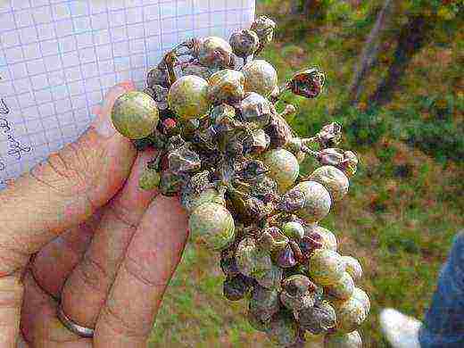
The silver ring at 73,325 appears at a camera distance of 339mm.
